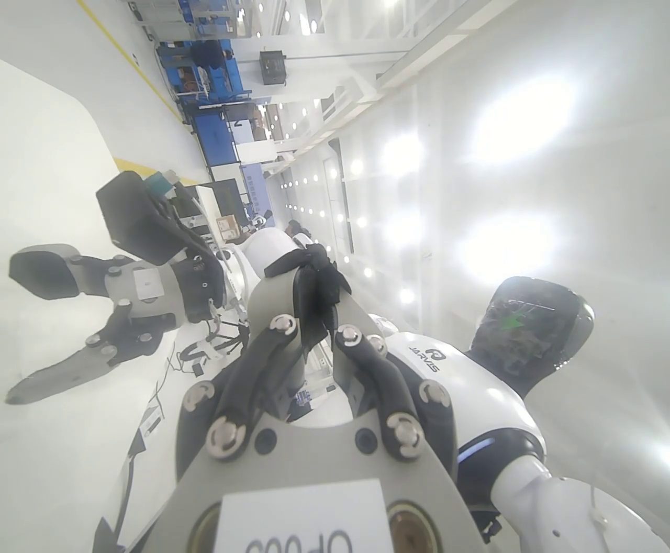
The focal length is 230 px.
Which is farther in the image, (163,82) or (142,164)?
(163,82)

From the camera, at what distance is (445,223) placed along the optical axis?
122.75 inches

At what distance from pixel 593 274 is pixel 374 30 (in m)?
4.32

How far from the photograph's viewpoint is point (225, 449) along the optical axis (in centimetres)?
6.1

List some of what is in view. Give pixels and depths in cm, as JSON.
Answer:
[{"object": "crumpled black strip", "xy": [296, 264], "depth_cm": 13.4}]

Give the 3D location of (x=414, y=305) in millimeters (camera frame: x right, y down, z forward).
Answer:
(1839, 611, 4624)

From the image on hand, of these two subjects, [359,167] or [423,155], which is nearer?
[423,155]

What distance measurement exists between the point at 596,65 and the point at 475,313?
8.573 feet

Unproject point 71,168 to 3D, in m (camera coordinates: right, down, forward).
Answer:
(-0.432, -0.183, 0.402)

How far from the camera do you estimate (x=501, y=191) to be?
7.601 feet

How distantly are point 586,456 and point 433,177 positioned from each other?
351.5 cm

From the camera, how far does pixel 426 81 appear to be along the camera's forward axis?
116.13 inches

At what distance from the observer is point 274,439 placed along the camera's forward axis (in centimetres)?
6.6

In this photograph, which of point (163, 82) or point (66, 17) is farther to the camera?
point (163, 82)

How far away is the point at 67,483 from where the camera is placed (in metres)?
0.26

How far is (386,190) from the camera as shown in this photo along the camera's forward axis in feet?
14.46

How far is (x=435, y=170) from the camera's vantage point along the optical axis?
3.04 meters

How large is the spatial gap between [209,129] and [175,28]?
61.33 inches
